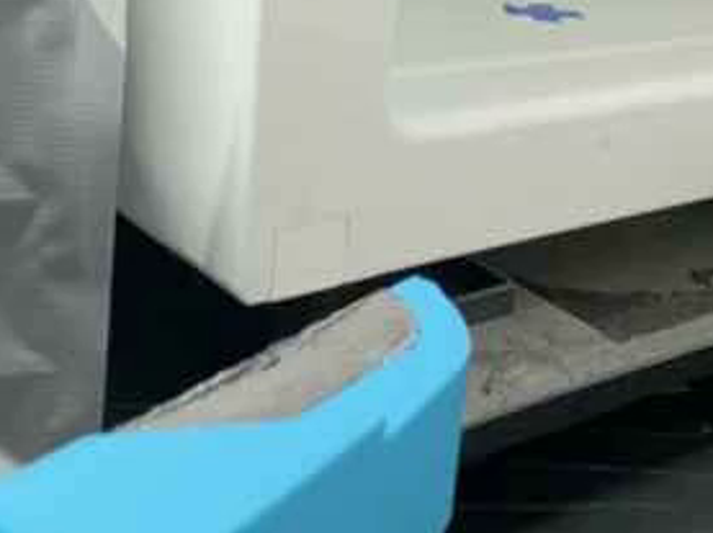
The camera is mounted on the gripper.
Say the depth of the point at (510, 333). (Unit: centimetres) Number only.

26.7

Say the depth of the point at (21, 433). (Unit: centimetres) Number only.

21.9

Say the depth of the point at (667, 356). (Unit: centimetres) Number only.

26.7

Say the depth of the point at (155, 325). (Unit: centimetres) Number only.

27.6

Say the depth of the point at (675, 248). (Unit: centimetres) Number only.

33.0

Say the depth of the point at (294, 238). (Unit: centimetres) Number only.

23.0

Guess how far the point at (163, 320) is from the lens. (Unit: centimetres) Number only.

27.7

Next, the distance between the point at (155, 325) and the point at (675, 248). (Unit: centimetres) Number only.

15.2

